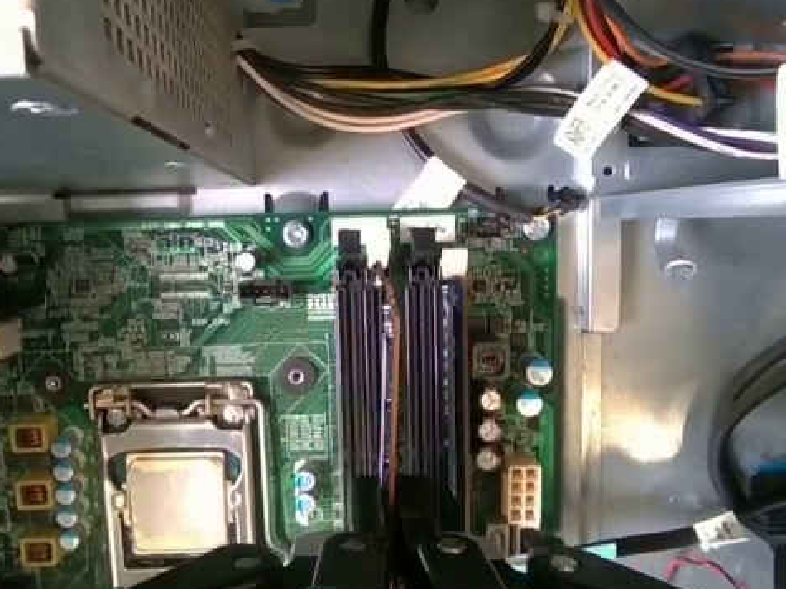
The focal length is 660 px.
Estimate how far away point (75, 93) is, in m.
0.063
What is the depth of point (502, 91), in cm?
19.2
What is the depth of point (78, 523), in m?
0.204
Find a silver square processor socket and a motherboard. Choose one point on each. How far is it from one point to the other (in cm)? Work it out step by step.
Silver square processor socket: pixel (176, 512), depth ≈ 20.2 cm
Motherboard: pixel (58, 409), depth ≈ 20.2 cm
Gap in the image plane ≈ 4.8 cm
Depth gap = 20.2 − 20.2 = 0.0 cm
Straight-line distance = √(gap in the image plane² + depth gap²) = √(4.8² + 0.0²) = 4.8 cm
